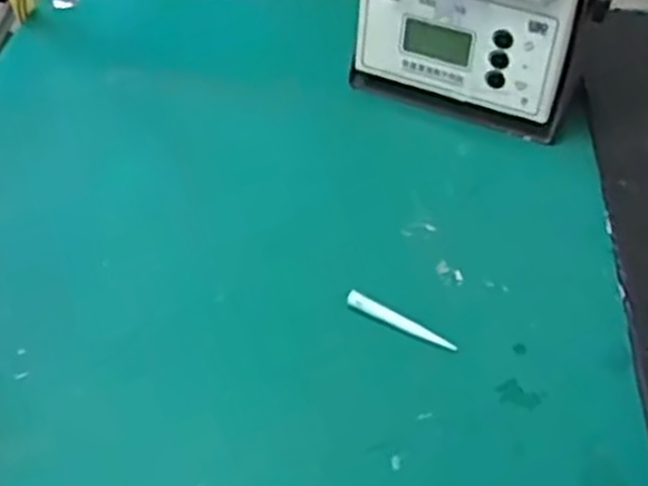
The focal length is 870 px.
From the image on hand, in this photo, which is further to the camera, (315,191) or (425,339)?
(315,191)

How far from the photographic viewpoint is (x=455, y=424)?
0.47 metres

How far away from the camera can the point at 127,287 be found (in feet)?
1.72

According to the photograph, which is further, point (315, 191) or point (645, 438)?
point (315, 191)

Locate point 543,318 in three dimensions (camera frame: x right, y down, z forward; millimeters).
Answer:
(129, 44, 512)

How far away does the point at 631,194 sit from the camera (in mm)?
574

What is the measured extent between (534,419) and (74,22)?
496mm

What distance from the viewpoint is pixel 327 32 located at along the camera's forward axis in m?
0.69

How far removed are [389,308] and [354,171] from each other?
0.11 metres

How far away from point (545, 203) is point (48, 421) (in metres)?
0.33

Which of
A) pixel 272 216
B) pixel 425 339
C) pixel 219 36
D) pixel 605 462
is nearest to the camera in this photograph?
pixel 605 462

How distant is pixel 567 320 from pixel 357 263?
0.13 metres

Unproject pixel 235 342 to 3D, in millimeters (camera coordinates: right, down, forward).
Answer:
(-50, 56, 501)

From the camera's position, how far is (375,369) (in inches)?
19.33

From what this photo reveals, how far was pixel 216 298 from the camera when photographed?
52.1cm

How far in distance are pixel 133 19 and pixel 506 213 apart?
36.6 centimetres

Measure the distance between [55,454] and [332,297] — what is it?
0.17 metres

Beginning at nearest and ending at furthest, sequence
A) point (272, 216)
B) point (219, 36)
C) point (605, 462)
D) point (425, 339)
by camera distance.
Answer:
point (605, 462) → point (425, 339) → point (272, 216) → point (219, 36)

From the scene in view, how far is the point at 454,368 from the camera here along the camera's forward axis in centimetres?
49.3

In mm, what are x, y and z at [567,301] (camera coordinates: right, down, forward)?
(146, 35, 521)

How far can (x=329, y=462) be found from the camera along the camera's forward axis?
1.481 ft

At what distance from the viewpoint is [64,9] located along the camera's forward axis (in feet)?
2.43

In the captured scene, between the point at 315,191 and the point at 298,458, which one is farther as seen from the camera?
the point at 315,191
